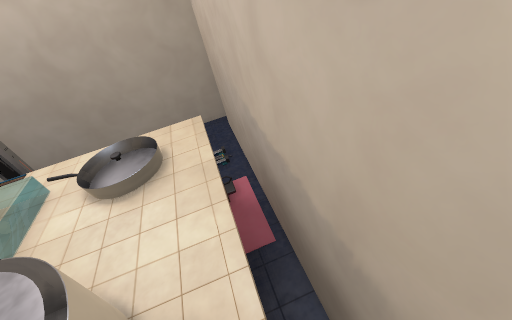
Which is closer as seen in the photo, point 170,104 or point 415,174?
point 415,174

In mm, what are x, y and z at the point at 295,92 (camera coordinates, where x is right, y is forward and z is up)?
(106, 598, 181)

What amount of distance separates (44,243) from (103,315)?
2.381ft

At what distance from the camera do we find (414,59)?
0.830 ft

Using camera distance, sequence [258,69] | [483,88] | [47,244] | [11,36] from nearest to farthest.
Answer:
[483,88], [258,69], [47,244], [11,36]

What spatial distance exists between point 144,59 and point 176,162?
204.0 centimetres

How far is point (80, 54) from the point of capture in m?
2.440

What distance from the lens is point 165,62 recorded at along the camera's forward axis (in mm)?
2746

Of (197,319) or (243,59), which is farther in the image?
(243,59)

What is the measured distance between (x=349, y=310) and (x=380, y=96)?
2.827 feet

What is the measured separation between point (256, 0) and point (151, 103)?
8.989ft

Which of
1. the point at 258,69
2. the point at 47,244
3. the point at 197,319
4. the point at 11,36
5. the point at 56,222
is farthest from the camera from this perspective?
the point at 11,36

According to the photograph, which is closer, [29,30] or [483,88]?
[483,88]

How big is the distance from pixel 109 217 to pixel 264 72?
37.68 inches

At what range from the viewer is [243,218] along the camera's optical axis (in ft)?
6.279

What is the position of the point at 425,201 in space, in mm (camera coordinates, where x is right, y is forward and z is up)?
(237, 311, -58)

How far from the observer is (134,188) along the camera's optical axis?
1151 millimetres

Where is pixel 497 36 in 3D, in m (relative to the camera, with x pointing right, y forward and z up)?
(0.196, 0.180, 0.100)

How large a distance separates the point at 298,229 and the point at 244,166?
1.320 m

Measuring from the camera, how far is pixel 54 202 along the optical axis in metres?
1.211

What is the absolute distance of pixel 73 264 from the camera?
0.885 metres

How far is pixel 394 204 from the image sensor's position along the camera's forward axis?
14.80 inches

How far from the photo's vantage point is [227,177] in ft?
7.477
